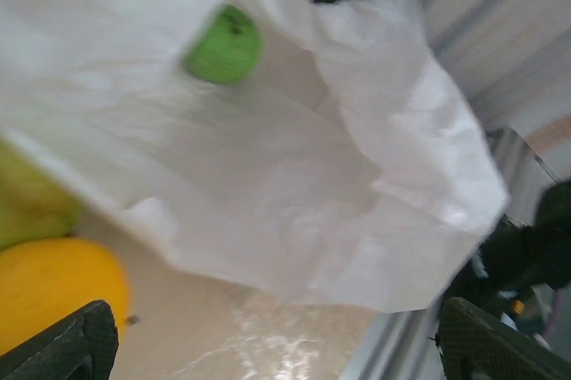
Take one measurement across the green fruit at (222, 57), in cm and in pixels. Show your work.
Real size ≈ 6.9 cm
Edge pixels: (206, 80), (251, 21)
Size in the image = √((251 − 206)² + (80 − 21)²) = 74 px
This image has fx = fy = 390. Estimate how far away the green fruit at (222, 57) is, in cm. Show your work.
Depth = focal length × real size ÷ size in the image = 390 × 6.9 ÷ 74 = 36.4 cm
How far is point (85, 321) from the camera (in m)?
0.084
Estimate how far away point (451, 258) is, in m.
0.227
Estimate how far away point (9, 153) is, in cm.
19.0
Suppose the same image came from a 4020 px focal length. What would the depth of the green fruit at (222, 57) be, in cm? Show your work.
Depth = focal length × real size ÷ size in the image = 4020 × 6.9 ÷ 74 = 374.8 cm
